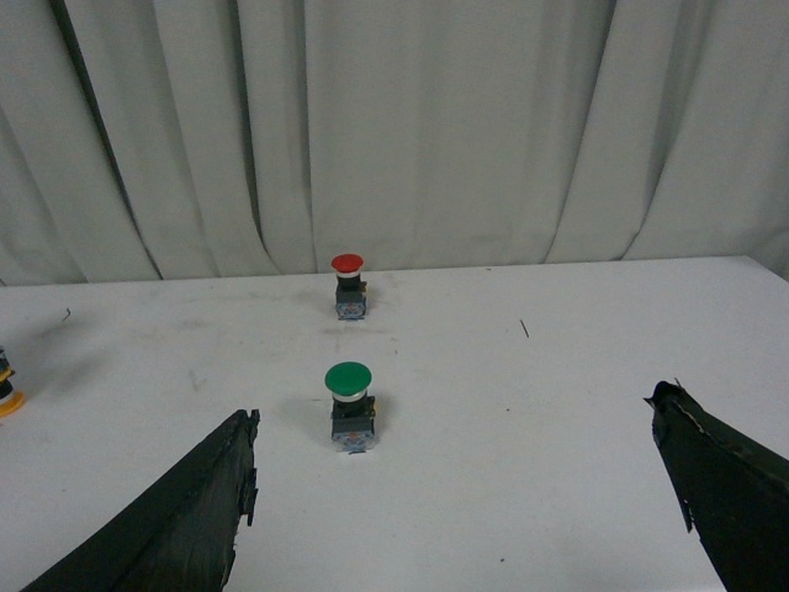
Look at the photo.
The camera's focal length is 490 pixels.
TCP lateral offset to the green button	1.8 in to the left.
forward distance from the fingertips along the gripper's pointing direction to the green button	9.2 in.
